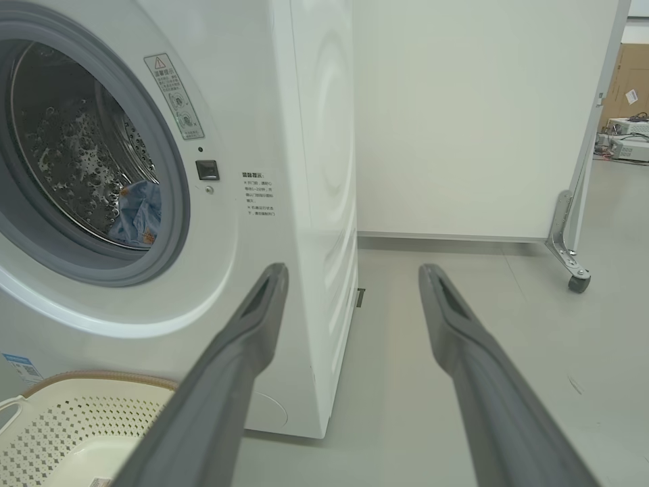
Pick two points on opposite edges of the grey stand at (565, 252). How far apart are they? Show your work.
Actual size ≈ 25.8 cm
Edge pixels: (556, 206), (574, 291)
Size in pixels = √((574 - 556)² + (291 - 206)²) = 87 px
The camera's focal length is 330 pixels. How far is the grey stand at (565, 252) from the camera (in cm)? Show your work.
Depth = focal length × actual size / size in pixels = 330 × 25.8 / 87 = 97.9 cm
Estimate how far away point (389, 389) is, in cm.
68.2
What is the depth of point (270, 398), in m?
0.524
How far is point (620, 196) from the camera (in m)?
1.555
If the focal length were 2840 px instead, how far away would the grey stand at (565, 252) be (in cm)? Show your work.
Depth = focal length × actual size / size in pixels = 2840 × 25.8 / 87 = 842.2 cm
